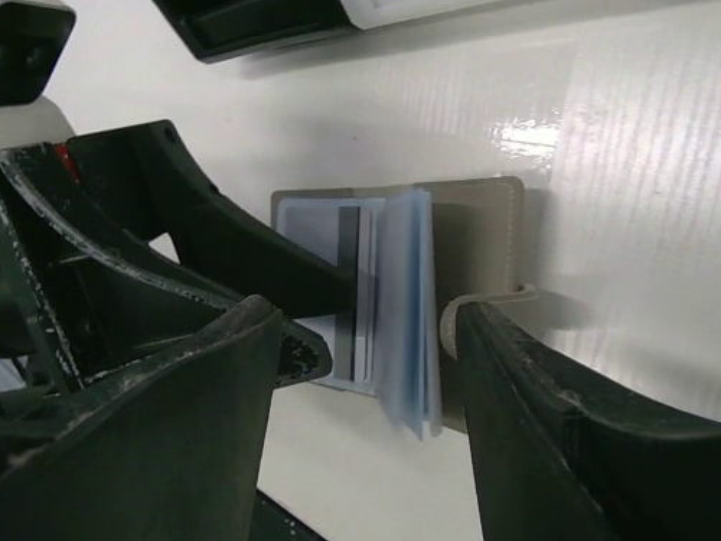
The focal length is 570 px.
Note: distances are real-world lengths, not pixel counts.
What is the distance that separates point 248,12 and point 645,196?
0.207m

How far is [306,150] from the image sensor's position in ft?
1.030

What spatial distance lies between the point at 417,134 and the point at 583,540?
223 mm

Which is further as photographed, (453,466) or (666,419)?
(453,466)

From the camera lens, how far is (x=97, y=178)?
222mm

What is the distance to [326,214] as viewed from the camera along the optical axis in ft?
0.949

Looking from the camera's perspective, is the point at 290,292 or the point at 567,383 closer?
the point at 567,383

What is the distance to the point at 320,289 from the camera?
252mm

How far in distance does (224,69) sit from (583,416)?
0.346 meters

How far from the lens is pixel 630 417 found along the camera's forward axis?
70 mm

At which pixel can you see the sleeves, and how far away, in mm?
[408,300], 214 mm

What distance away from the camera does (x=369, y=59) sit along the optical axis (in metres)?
0.285

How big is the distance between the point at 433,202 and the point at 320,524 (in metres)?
0.184

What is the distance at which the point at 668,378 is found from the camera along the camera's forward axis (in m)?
0.199

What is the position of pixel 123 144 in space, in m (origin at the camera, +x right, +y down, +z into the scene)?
(-0.101, -0.053, 0.240)

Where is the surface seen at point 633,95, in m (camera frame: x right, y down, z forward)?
(0.103, -0.065, 0.205)

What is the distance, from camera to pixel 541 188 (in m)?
0.228
